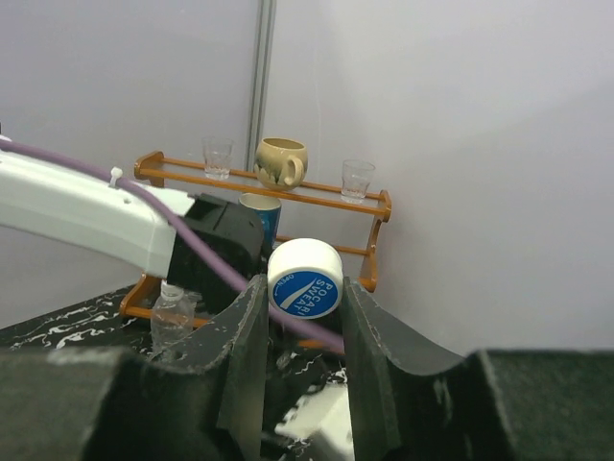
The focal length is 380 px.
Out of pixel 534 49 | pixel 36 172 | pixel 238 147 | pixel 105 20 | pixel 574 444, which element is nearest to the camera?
pixel 574 444

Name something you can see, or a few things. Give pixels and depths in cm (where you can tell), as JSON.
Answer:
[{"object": "purple cable", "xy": [204, 252]}, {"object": "white cap", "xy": [304, 277], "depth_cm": 13.2}]

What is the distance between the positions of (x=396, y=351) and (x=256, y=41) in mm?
1005

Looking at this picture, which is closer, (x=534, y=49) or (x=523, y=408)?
(x=523, y=408)

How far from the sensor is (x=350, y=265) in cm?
85.0

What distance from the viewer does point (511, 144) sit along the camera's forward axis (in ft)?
2.124

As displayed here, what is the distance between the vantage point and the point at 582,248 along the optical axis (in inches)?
24.33

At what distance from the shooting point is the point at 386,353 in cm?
7.4

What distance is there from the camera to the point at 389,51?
2.443 feet

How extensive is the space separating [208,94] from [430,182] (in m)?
0.552

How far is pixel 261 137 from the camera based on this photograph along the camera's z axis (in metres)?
1.029

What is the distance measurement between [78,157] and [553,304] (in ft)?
3.077

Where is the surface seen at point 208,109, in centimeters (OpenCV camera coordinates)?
(-24.7, -30.3, 90.6)

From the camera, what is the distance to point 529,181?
64.4cm

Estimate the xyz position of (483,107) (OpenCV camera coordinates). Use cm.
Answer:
(30.6, -22.6, 66.2)

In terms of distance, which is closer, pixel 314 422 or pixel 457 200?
pixel 314 422

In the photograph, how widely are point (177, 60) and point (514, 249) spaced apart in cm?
78.3

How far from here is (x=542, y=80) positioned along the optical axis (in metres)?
0.596
